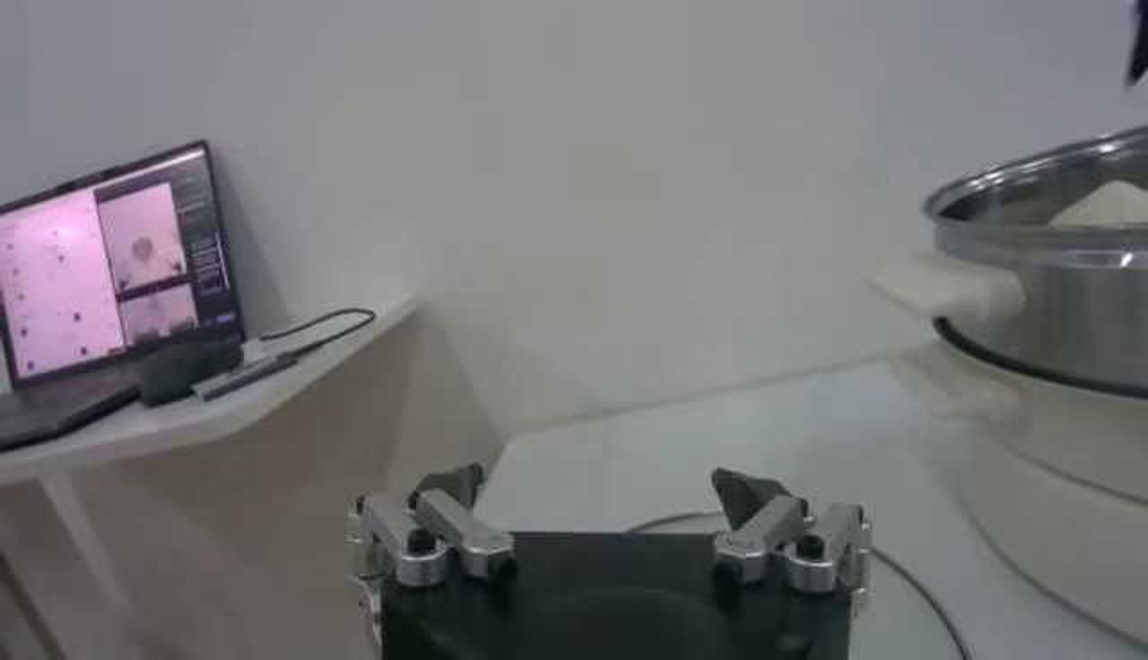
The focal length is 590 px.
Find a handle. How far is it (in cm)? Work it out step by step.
Pixel: (939, 286)
Opposite edges: (871, 278), (1022, 293)
Span in the image = √((1022 − 871)² + (293 − 278)²) = 152 px
Actual span ≈ 8.3 cm
Depth = focal length × actual span / span in the image = 590 × 8.3 / 152 = 32.2 cm
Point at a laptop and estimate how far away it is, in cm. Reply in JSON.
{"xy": [117, 282], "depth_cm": 77.1}
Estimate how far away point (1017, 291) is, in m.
0.281
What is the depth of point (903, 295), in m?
0.317
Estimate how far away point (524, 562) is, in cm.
16.1
